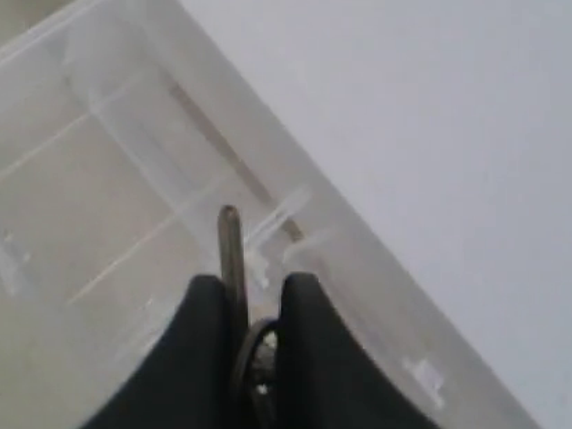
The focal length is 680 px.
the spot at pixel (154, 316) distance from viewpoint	47.5 centimeters.
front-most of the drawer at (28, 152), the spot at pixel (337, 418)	The spot at pixel (337, 418).
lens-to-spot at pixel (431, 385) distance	34.9 centimeters.
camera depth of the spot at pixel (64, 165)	47.5 centimeters.
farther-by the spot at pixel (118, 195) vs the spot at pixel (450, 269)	18.1 centimeters.
